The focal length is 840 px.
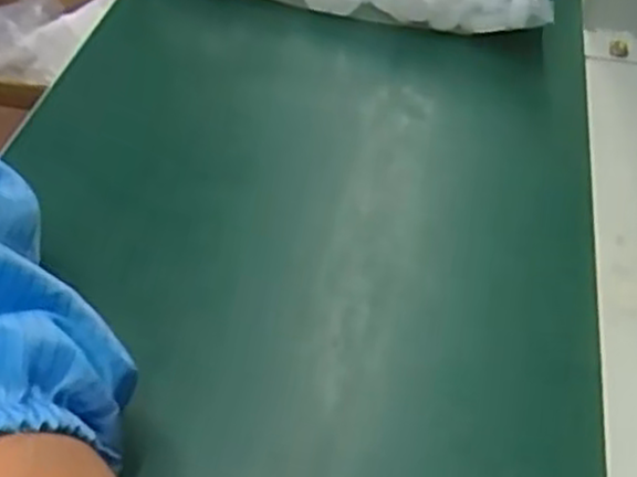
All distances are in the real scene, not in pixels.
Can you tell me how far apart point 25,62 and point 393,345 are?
0.593m

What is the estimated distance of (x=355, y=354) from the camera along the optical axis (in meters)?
0.347

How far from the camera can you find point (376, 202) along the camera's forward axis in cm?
41.7

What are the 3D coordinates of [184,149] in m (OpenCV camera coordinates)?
(-0.071, -0.048, 0.446)

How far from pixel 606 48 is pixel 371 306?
25.9cm

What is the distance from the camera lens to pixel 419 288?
380mm

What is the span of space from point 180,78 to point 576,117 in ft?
0.737

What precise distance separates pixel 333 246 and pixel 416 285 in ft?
0.145

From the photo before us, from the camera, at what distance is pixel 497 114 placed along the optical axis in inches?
17.87

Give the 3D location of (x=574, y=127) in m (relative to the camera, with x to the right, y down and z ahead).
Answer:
(0.137, -0.060, 0.440)

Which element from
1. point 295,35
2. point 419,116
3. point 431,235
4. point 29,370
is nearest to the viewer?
point 29,370

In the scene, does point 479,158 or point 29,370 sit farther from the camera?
point 479,158

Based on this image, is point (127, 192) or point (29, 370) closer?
point (29, 370)

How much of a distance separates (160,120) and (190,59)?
5.8 centimetres

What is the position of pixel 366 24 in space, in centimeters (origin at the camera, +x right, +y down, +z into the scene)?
(3.0, -13.4, 51.6)

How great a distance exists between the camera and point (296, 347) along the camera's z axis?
1.157 feet

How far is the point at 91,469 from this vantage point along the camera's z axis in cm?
24.4

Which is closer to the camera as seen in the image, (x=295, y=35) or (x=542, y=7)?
(x=542, y=7)

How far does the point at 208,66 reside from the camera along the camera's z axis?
496 mm

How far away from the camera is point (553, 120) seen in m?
0.444

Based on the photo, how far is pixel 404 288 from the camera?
0.380 m

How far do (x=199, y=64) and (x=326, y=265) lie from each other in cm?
17.7

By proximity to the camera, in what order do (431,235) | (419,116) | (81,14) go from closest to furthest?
(431,235) → (419,116) → (81,14)
